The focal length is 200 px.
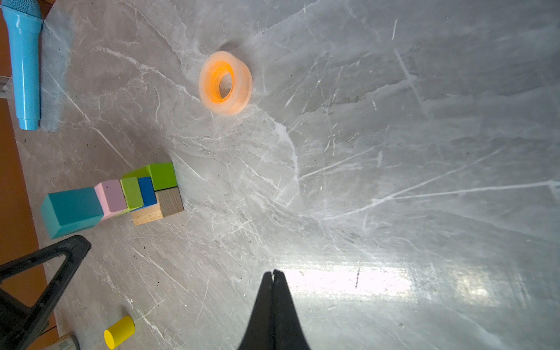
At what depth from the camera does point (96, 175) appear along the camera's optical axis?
0.337 m

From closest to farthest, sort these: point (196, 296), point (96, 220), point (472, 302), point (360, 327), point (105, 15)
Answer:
point (472, 302) → point (360, 327) → point (96, 220) → point (196, 296) → point (105, 15)

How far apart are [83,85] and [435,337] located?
0.534 metres

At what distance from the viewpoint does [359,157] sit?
0.153 meters

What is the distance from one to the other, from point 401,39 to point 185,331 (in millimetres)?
383

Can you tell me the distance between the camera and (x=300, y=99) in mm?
169

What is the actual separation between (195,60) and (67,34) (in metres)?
0.314

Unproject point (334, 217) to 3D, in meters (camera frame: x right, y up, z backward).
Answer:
(0.051, -0.037, -0.165)

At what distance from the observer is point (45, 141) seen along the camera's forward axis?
1.387ft

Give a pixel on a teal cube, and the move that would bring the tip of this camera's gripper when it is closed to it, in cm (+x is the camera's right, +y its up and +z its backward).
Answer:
[72,211], offset (-17.2, 1.7, -7.4)

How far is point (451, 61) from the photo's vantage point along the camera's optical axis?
124 mm

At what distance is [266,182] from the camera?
0.191 meters

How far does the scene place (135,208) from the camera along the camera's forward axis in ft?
0.678

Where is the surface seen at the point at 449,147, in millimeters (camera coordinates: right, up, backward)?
(115, 14, -129)

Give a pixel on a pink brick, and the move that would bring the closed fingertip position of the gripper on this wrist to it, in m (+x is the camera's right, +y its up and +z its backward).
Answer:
(110, 197), offset (-0.153, 0.026, -0.091)

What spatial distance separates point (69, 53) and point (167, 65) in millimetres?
262

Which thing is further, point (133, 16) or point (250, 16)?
point (133, 16)

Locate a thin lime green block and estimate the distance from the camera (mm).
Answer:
(131, 192), 201 mm

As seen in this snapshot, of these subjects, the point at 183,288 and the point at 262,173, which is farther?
the point at 183,288

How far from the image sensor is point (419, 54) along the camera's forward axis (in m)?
0.131
